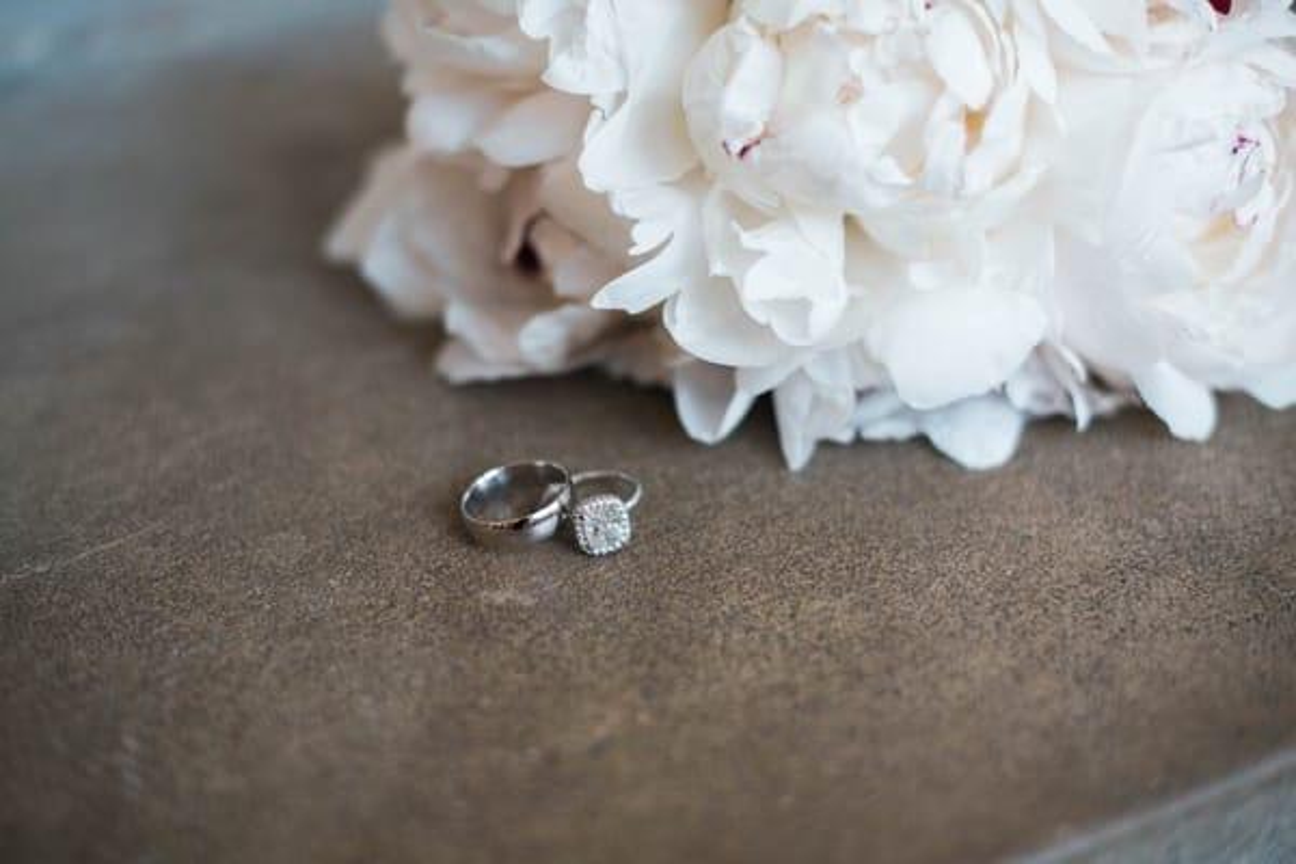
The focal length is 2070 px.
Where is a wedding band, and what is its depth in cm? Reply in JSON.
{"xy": [517, 504], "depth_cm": 40.7}
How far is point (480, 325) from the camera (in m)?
0.434
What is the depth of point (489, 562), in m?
0.381
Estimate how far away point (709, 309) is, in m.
0.375
